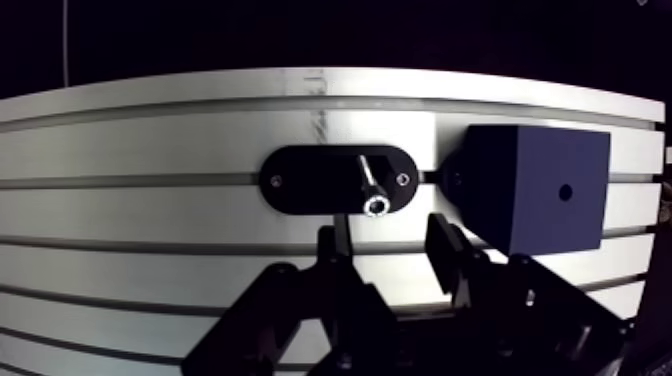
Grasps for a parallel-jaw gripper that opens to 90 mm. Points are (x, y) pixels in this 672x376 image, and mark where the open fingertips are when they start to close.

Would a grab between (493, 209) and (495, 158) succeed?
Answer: No

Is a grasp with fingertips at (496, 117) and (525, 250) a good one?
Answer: Yes

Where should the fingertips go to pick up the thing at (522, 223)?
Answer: [[520, 252], [528, 114]]

